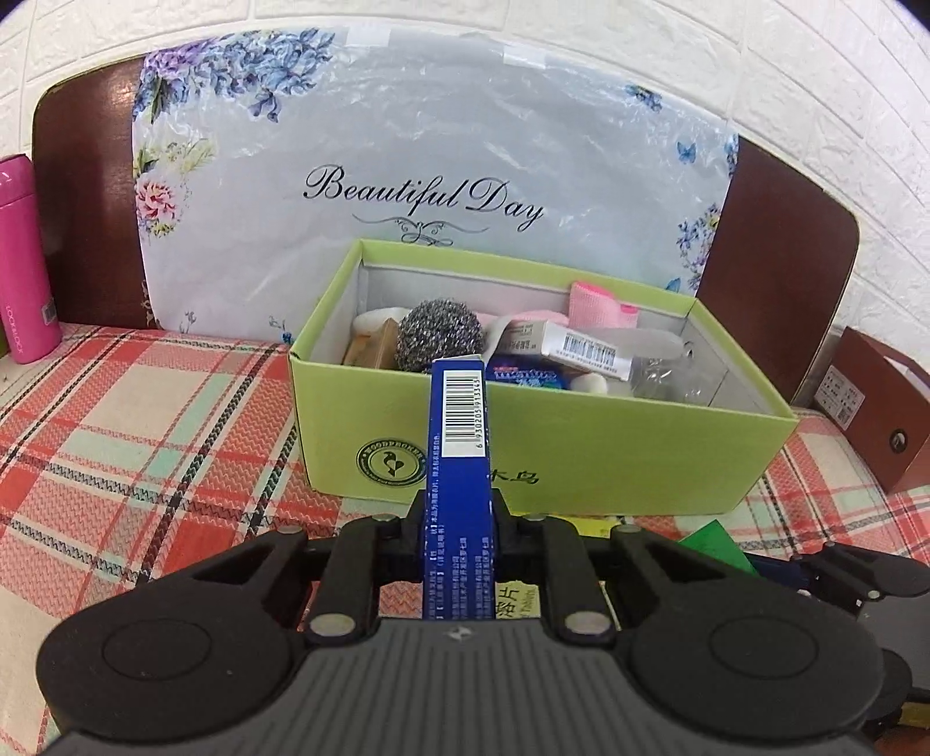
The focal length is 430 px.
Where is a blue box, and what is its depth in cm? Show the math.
Location: (457, 518)
Endpoints: (426, 487), (490, 488)
Size in the image = sqrt((490 - 426)**2 + (488 - 487)**2) = 64 px
True size ~ 1.7 cm
Depth = focal length * true size / size in the image = 430 * 1.7 / 64 = 11.4 cm
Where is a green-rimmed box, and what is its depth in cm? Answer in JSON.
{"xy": [567, 452], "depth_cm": 20.5}
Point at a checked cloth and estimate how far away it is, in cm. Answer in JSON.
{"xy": [150, 450], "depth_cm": 21.8}
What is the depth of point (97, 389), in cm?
24.7
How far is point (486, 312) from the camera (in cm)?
31.9
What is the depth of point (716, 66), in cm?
23.3
